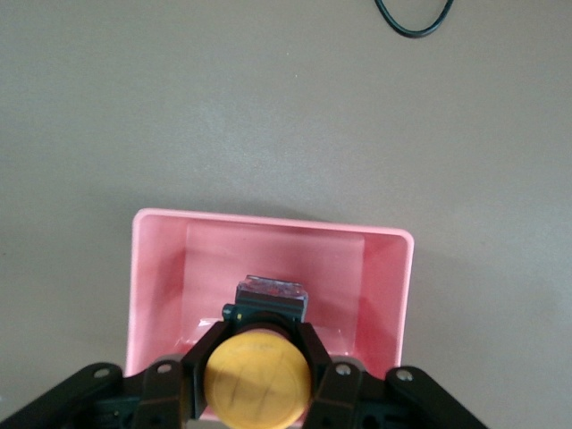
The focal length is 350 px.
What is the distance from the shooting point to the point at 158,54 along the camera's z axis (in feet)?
0.79

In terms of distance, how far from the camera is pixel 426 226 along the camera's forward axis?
9.82 inches

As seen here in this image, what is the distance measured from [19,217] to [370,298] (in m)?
0.25

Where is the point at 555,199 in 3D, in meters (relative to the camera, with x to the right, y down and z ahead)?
(0.195, -0.012, 0.250)

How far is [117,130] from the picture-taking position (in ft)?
0.79

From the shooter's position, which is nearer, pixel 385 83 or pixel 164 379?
pixel 164 379

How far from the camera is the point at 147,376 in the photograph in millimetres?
107

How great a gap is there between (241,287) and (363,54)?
18.0 cm

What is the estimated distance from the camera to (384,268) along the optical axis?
211mm

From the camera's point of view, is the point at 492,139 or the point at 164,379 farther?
the point at 492,139

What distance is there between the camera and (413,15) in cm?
24.1

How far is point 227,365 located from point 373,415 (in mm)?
52

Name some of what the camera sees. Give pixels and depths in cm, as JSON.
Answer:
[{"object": "yellow cap", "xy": [260, 380], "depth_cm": 12.3}, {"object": "pink box", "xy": [269, 251], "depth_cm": 24.6}]

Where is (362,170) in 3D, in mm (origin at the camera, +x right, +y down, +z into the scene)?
(53, -32, 246)

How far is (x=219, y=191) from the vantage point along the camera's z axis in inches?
9.65

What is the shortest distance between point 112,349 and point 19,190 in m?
0.13

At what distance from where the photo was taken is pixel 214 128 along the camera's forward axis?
0.796ft
